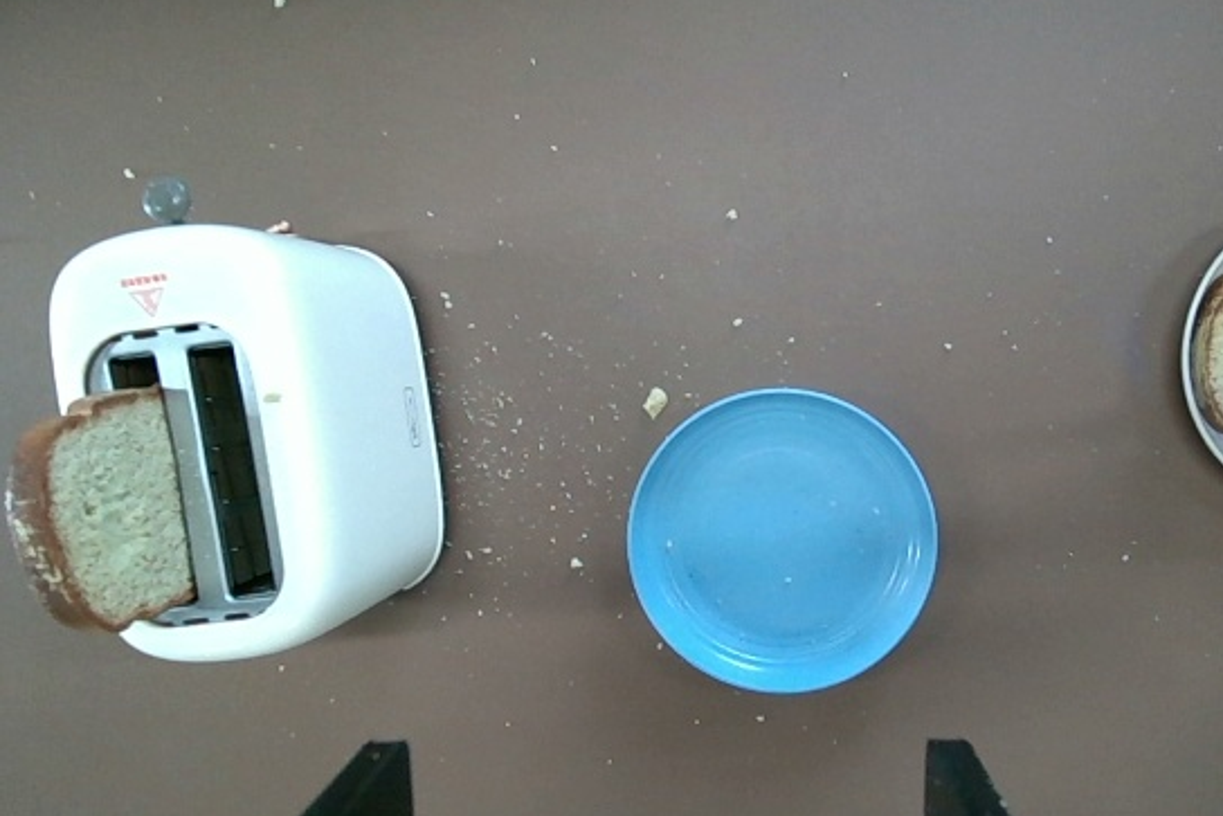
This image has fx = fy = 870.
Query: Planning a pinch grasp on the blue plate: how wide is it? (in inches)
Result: 7.7 inches
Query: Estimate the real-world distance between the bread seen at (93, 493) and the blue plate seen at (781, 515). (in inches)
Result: 14.6 inches
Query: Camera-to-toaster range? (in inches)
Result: 16.7 inches
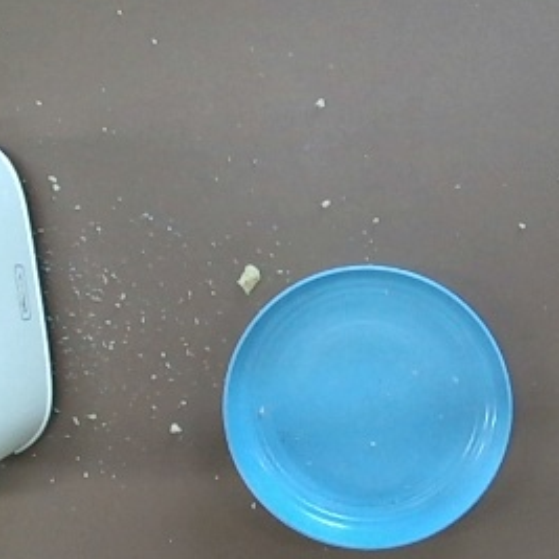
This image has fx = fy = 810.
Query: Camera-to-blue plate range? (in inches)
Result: 22.5 inches
